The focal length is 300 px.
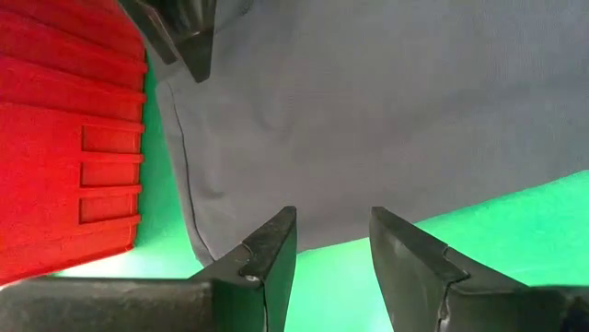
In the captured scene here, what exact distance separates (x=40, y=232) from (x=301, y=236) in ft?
0.66

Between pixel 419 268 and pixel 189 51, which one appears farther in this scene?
pixel 189 51

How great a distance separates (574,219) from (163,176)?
1.025 ft

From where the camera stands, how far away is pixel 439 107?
18.0 centimetres

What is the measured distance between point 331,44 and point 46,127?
0.23m

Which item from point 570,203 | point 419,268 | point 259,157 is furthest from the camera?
point 259,157

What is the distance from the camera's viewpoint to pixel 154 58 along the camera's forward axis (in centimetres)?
30.0

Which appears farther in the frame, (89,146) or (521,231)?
(89,146)

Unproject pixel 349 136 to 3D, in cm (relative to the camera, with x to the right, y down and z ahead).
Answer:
(3.6, -2.2, 20.7)

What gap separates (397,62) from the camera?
0.19m

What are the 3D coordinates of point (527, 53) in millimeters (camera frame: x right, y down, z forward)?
(125, -63, 160)

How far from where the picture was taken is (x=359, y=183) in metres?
0.20

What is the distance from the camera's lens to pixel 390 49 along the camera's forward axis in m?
0.19

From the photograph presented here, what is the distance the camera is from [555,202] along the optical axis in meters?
0.15

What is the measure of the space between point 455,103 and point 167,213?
26.4 centimetres

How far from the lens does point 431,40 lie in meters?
0.18

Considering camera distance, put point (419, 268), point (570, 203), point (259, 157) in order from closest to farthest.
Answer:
point (419, 268) < point (570, 203) < point (259, 157)

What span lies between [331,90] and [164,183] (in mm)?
191

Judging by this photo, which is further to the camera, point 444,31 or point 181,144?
point 181,144

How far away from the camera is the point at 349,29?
0.21 m

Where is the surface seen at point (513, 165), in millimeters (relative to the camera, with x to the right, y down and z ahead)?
(119, -2, 163)

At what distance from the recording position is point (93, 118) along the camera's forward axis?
0.848 feet

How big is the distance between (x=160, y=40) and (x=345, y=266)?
210 millimetres
